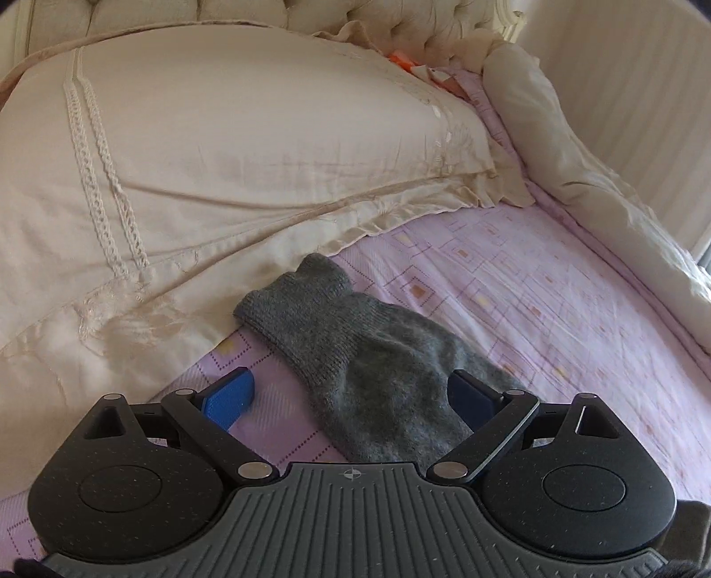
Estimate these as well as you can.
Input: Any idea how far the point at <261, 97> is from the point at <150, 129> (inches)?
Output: 3.3 inches
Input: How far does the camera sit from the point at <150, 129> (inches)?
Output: 5.0 inches
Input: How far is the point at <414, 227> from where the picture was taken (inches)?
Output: 11.0 inches
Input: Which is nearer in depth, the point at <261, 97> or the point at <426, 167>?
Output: the point at <261, 97>
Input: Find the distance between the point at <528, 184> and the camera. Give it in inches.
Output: 18.5 inches
